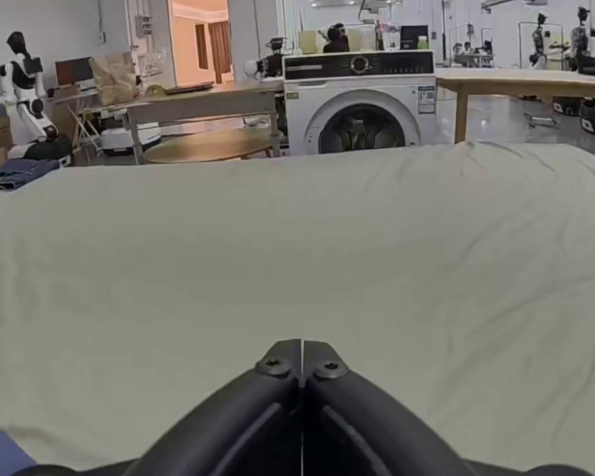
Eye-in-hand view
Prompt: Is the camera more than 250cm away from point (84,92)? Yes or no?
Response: yes

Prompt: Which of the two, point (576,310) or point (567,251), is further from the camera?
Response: point (567,251)

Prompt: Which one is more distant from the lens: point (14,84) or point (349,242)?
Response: point (14,84)

